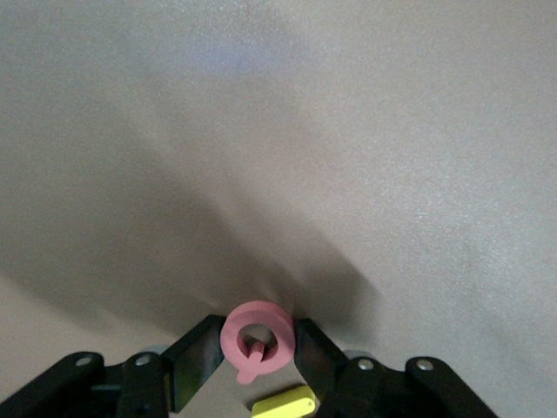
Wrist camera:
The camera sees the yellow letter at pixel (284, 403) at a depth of 152 mm.
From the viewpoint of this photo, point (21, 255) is 146 mm away.
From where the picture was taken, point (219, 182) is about 133 mm away.
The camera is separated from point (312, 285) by 143 mm.
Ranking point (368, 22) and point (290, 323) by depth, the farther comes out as point (290, 323).
